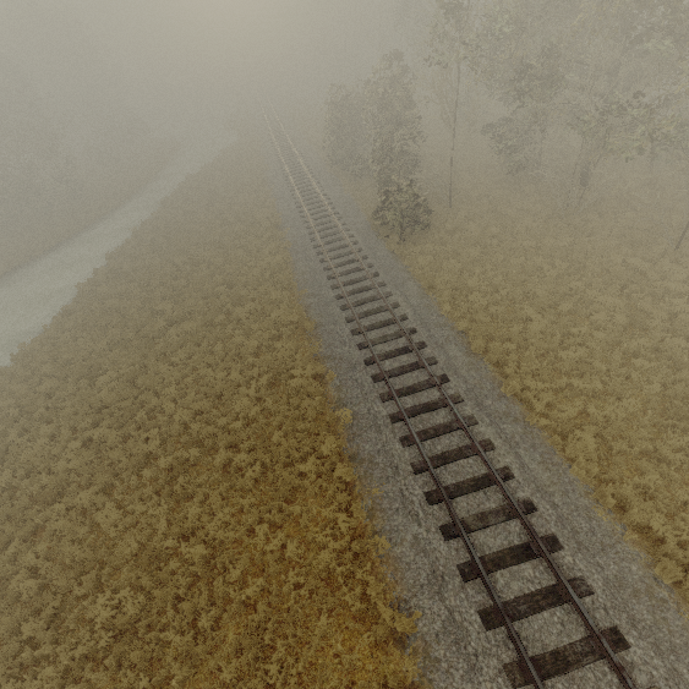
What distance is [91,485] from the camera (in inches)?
548

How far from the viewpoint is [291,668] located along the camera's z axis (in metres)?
8.87

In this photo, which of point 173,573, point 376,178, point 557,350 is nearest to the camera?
point 173,573

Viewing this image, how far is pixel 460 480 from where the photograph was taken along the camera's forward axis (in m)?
11.0

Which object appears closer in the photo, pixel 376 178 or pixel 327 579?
pixel 327 579

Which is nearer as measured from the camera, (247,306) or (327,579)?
(327,579)

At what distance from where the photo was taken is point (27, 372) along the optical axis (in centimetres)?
1958

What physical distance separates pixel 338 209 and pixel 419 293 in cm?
1177

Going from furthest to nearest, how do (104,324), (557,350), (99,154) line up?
(99,154) > (104,324) > (557,350)

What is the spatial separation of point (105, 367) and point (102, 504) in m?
8.07

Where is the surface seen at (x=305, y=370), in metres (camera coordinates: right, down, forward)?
(-1.67, 1.10, 16.42)

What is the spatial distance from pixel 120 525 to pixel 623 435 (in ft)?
52.0

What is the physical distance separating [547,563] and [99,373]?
762 inches

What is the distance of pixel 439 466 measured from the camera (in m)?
11.4

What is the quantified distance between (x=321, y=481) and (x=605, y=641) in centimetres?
760

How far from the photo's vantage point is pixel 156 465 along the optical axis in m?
14.1

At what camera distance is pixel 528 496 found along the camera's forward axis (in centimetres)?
1035

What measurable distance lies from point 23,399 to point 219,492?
12603 mm

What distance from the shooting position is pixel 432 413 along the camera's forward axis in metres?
12.9

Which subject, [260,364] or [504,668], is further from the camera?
[260,364]
